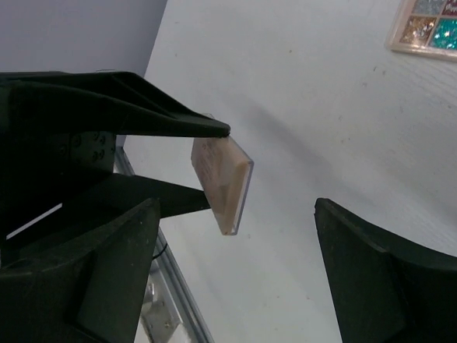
If the gripper moves 10 inches in the direction it points, is it still short of the glitter palette, or not?
Answer: no
Does reaching the glitter palette mean moving the hand left or right?
Answer: right
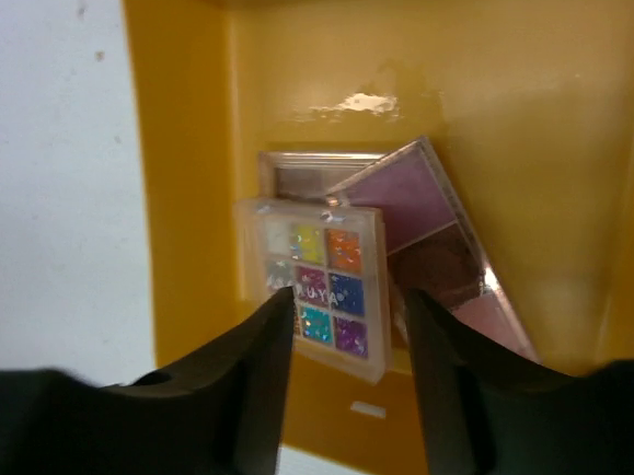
If the gripper moves 3 inches in the direction it points, is it still short of the glitter palette at (322, 251), or not?
Answer: no
Does reaching the glitter palette at (322, 251) mean moving the hand left or right?
Answer: left
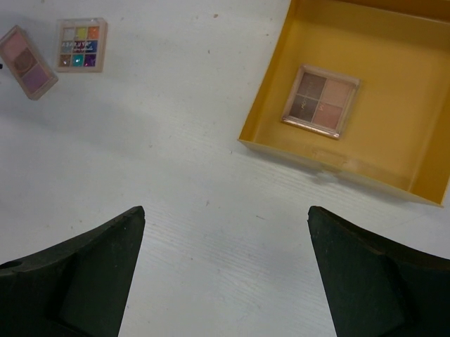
If the gripper moves 6 inches in the direction it points, is it still short of the pink palette at (33, 74), or not?
Answer: yes
Does reaching the pink palette at (33, 74) mean moving the hand left or right?
Answer: left
